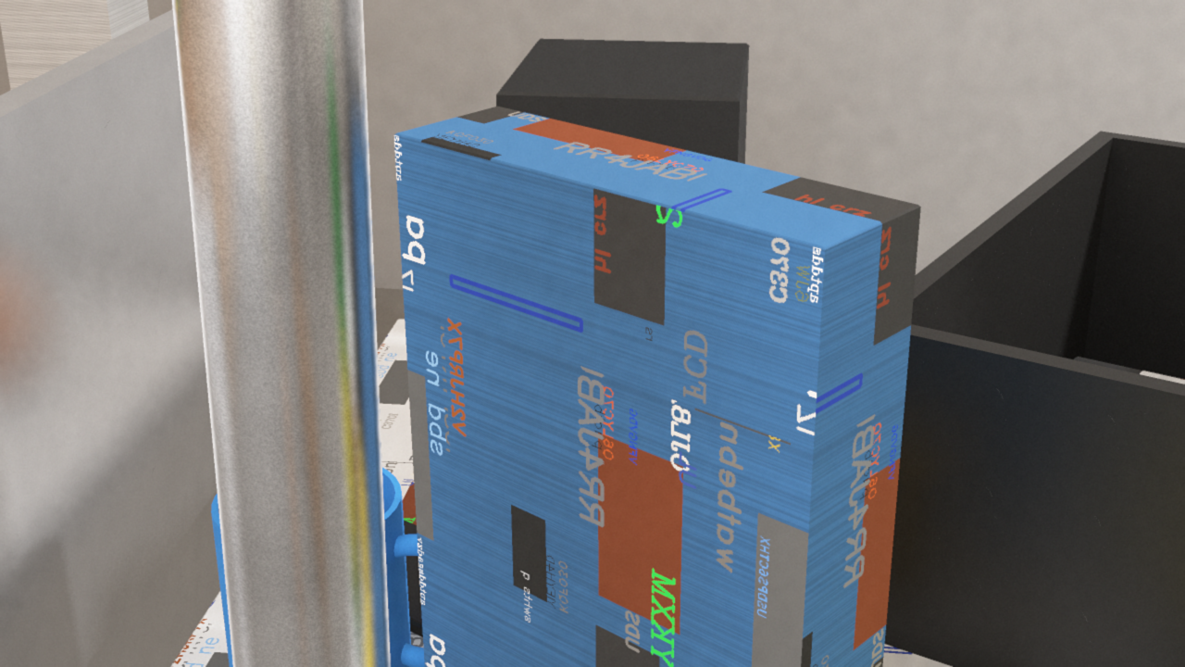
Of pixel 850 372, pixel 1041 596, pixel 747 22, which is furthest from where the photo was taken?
pixel 747 22

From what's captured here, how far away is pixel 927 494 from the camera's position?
0.72m

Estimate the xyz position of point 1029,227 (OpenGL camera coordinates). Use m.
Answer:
(0.255, 0.062, -0.885)

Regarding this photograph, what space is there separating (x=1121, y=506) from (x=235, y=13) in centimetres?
48.0

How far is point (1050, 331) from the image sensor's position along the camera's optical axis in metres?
0.98

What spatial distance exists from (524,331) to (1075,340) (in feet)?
1.94

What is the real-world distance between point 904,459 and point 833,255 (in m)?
0.28

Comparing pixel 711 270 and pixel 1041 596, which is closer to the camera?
pixel 711 270

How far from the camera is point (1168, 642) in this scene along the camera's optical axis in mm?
681

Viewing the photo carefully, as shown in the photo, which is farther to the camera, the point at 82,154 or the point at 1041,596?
the point at 82,154

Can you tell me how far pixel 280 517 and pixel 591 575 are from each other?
0.21m

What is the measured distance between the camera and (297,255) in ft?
1.20

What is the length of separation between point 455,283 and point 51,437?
28.4 cm

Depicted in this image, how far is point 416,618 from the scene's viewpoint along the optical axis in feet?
2.55

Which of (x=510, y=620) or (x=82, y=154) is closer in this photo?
(x=510, y=620)

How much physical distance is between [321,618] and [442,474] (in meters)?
0.22

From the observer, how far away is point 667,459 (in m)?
0.53

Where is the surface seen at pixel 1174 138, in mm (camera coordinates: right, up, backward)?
(1138, 381, -2964)

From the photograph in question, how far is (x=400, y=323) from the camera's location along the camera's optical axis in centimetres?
116.0

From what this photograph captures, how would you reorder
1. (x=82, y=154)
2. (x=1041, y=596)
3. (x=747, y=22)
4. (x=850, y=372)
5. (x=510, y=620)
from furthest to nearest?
(x=747, y=22) > (x=82, y=154) > (x=1041, y=596) > (x=510, y=620) > (x=850, y=372)

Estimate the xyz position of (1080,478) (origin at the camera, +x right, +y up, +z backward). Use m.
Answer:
(0.218, -0.065, -0.678)

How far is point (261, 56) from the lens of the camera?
34.5cm

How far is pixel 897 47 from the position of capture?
2.99 meters
